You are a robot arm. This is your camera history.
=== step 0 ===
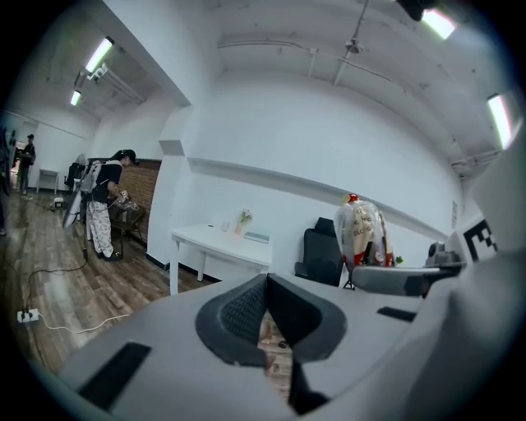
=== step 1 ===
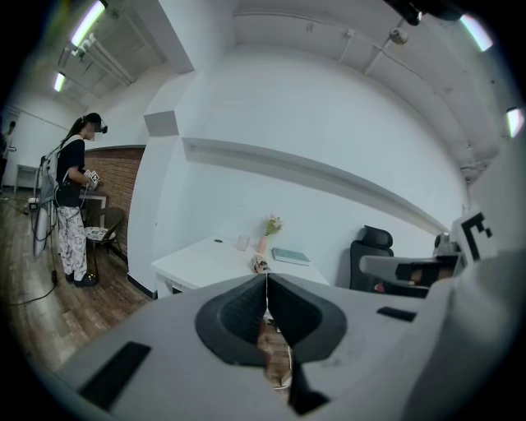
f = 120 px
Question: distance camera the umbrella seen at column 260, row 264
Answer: Approx. 541 millimeters

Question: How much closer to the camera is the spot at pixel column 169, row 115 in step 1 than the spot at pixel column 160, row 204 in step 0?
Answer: 629 millimeters

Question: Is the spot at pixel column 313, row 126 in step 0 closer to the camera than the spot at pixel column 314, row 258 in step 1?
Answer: No

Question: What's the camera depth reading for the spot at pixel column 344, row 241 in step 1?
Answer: Approx. 929 millimeters

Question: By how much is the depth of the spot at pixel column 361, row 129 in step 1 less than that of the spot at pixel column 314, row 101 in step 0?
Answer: 407 millimeters

